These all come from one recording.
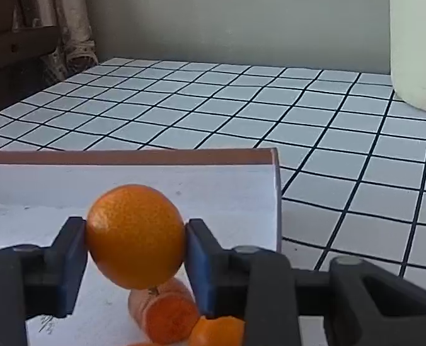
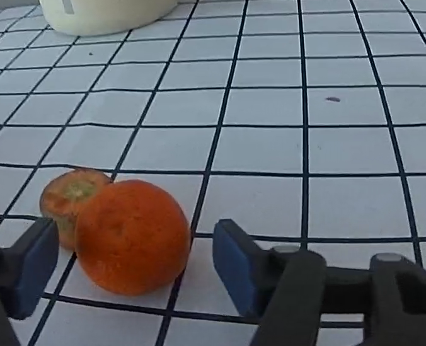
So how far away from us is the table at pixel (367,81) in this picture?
27.8 centimeters.

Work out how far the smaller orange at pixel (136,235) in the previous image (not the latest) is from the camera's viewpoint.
13.2 centimeters.

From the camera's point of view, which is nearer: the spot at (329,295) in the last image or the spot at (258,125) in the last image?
The spot at (329,295) in the last image.

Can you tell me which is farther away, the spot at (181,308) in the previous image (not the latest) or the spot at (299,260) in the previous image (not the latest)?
The spot at (299,260) in the previous image (not the latest).

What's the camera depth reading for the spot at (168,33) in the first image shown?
67.2 centimeters.

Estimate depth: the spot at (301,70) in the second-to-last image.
54.7 centimeters.

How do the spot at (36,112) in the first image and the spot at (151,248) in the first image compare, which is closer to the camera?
The spot at (151,248) in the first image.

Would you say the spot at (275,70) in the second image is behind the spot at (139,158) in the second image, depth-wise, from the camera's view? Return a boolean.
True

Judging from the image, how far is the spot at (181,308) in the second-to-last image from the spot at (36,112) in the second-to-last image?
38.6 centimeters.

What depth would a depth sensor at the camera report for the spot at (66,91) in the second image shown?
30.9 centimeters.

